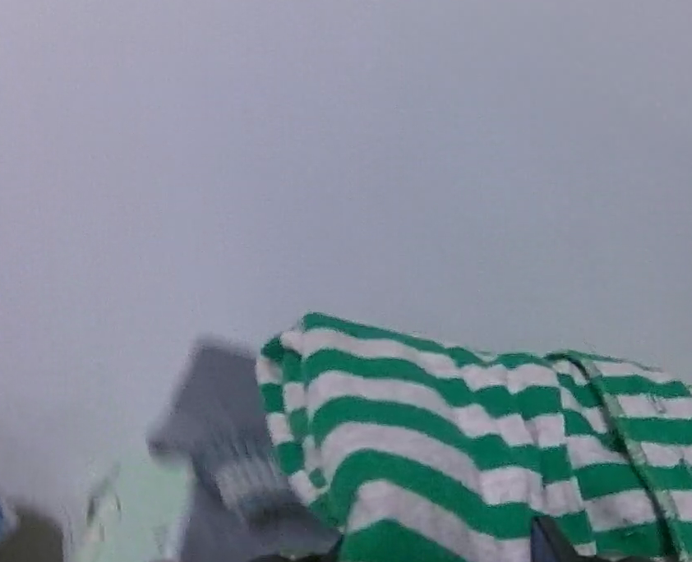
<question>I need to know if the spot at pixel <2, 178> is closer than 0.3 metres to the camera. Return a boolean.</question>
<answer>false</answer>
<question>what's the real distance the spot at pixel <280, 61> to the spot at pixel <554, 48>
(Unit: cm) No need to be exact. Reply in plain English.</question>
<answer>The Euclidean distance from the spot at pixel <280, 61> to the spot at pixel <554, 48> measures 21 centimetres.</answer>
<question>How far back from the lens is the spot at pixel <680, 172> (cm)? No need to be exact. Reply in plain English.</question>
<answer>The spot at pixel <680, 172> sits 47 centimetres from the camera.</answer>
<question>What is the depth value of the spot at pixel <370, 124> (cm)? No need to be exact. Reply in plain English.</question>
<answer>The spot at pixel <370, 124> has a depth from the camera of 46 centimetres.</answer>
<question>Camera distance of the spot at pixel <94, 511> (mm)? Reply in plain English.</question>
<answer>The estimated depth of the spot at pixel <94, 511> from the camera is 480 millimetres.</answer>
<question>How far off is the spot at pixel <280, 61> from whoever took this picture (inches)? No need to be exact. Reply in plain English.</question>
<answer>The spot at pixel <280, 61> has a depth from the camera of 17 inches.</answer>
